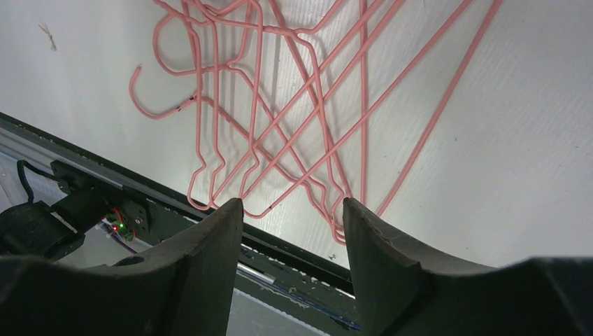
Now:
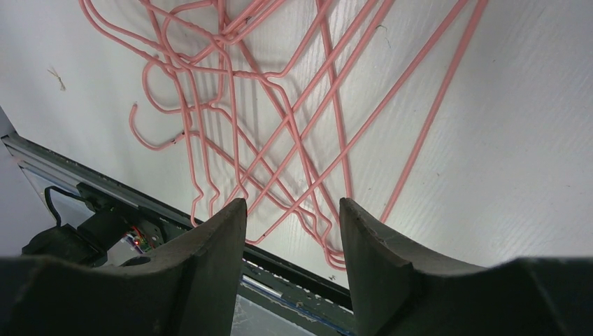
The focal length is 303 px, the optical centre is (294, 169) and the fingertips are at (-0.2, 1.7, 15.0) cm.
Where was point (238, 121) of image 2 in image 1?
[258, 83]
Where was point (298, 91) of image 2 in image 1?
[324, 52]
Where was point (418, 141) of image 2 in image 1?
[440, 105]
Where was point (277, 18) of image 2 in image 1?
out of view
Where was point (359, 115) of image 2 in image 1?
[384, 78]
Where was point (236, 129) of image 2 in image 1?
[255, 91]
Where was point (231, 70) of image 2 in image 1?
[262, 24]
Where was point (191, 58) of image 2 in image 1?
[219, 11]
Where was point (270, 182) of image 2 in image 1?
[281, 151]
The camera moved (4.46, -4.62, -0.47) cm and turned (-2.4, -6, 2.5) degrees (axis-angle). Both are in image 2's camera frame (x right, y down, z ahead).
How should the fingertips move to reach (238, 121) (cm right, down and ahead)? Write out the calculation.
In image 1: (258, 83)
Lens distortion: small
Without the rotation = (258, 83) rotated by (2.4, 6, -2.5) degrees = (286, 71)
Shift in y = 71 - 121 = -50 px
Pixels from centre = 71 - 169 = -98 px
Depth = (focal length × move down - pixels from centre × move ahead) / shift = (303 × (-4.62) - (-98) × (-0.47)) / (-50) = (-1399.86 - 46.06) / (-50) = -1445.92 / (-50) = 28.9 cm
Right of the camera = (x - centre x) × depth / focal length = (238 - 294) × 28.9 / 303 = -5.3 cm
Down from the camera = (y - centre y) × depth / focal length = (121 - 169) × 28.9 / 303 = -4.6 cm
From the fingertips = (right, down, depth) - fingertips = (-5.3, -4.6, 28.9) - (-0.2, 1.7, 15.0) = (-5.1, -6.3, 13.9) cm
Is that point where the fingertips would close? no
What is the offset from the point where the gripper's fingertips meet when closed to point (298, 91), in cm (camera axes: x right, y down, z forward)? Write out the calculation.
In image 1: (324, 52)
Lens distortion: small
Without the rotation = (324, 52) rotated by (2.4, 6, -2.5) degrees = (352, 33)
Shift in y = 33 - 91 = -58 px
Pixels from centre = 33 - 169 = -136 px
Depth = (focal length × move down - pixels from centre × move ahead) / shift = (303 × (-4.62) - (-136) × (-0.47)) / (-58) = (-1399.86 - 63.92) / (-58) = -1463.78 / (-58) = 25.2 cm
Right of the camera = (x - centre x) × depth / focal length = (298 - 294) × 25.2 / 303 = 0.3 cm
Down from the camera = (y - centre y) × depth / focal length = (91 - 169) × 25.2 / 303 = -6.5 cm
From the fingertips = (right, down, depth) - fingertips = (0.3, -6.5, 25.2) - (-0.2, 1.7, 15.0) = (0.5, -8.2, 10.2) cm
Is that point where the fingertips would close? no
